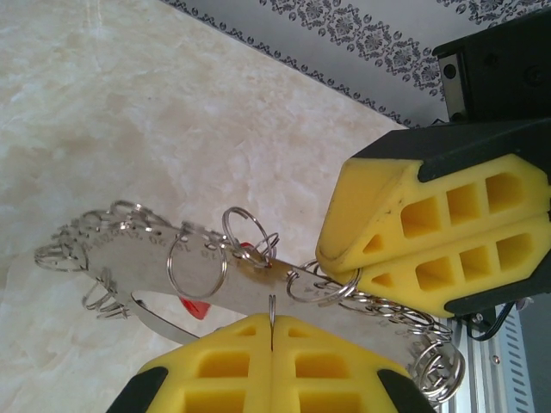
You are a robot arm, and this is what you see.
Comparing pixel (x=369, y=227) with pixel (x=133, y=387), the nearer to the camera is pixel (x=133, y=387).
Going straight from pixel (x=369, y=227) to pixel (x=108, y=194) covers 33.7 cm.
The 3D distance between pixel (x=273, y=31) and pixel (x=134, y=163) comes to 41.0 cm.
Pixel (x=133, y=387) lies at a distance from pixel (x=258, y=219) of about 35.2 cm.
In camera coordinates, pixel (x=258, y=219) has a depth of 41.0 cm.
